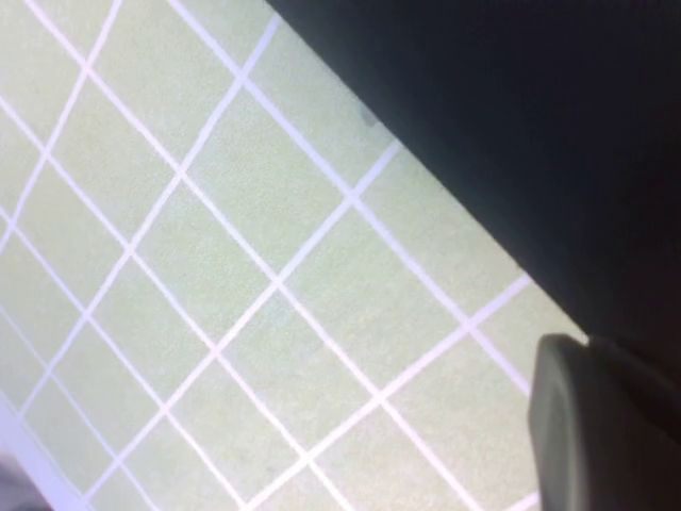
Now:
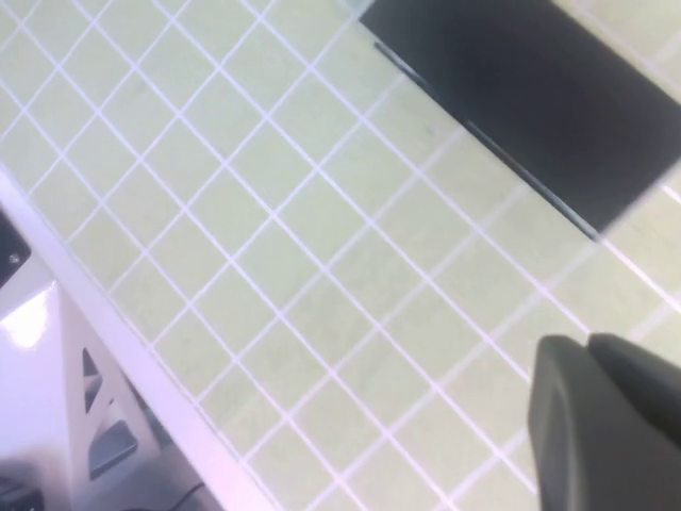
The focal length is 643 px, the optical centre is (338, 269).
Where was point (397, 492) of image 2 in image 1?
out of view
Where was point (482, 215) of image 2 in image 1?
[480, 304]
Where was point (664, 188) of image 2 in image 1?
out of view
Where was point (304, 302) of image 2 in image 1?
[193, 398]
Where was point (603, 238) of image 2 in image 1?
out of view
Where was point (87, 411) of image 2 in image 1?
out of view
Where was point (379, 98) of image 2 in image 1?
[264, 31]
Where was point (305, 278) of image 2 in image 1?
[189, 361]
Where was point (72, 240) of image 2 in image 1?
out of view
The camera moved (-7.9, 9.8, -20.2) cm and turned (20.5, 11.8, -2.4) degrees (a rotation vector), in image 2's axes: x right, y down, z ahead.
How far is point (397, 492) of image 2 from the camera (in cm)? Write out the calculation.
Match in image 1: out of view, so can't triangulate
Estimated depth ≈ 36.9 cm
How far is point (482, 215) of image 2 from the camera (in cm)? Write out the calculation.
Match in image 1: (480, 304)
Lens distortion: small
With the camera's turn undone = (480, 304) rotated by (-20.5, -11.8, 2.4) degrees = (344, 551)
Disparity in y = 551 - 215 = 336 px
Pixels from centre = 551 - 269 = 282 px
Depth = (focal length × move down - pixels from centre × move ahead) / disparity = (643 × 9.8 - 282 × (-20.2)) / 336 = (6301.4 - (-5696.4)) / 336 = 11997.8 / 336 = 35.7 cm
